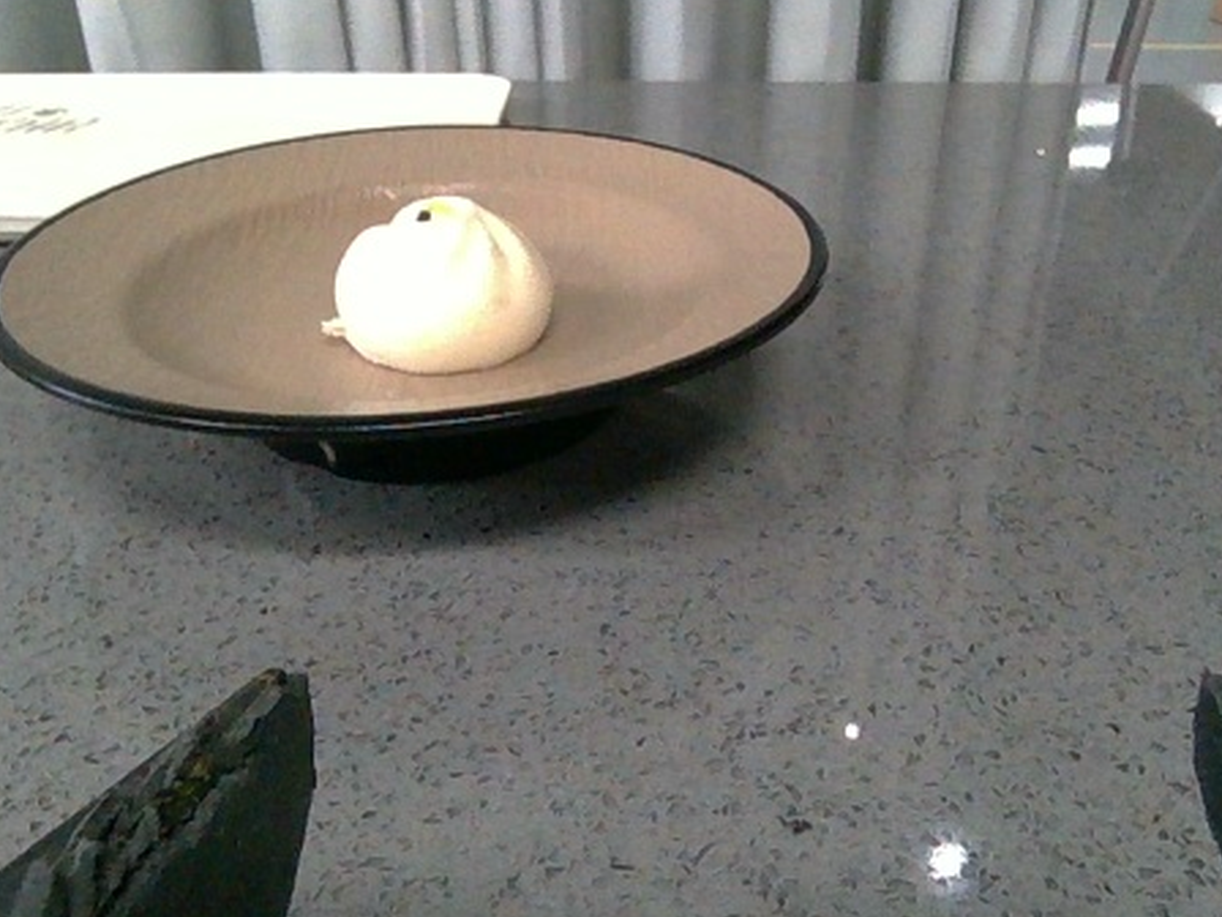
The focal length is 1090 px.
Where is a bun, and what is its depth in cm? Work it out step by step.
Position in the image: (443, 285)
Opposite edges: (342, 260), (550, 315)
Apparent size = sqrt((550 - 342)**2 + (315 - 260)**2) = 215 px
True size ~ 5.5 cm
Depth = focal length * true size / apparent size = 1090 * 5.5 / 215 = 27.9 cm
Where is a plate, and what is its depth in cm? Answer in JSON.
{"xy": [126, 285], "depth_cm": 30.0}
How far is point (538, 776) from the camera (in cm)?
19.3
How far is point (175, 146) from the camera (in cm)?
54.8
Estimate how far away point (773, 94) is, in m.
0.680
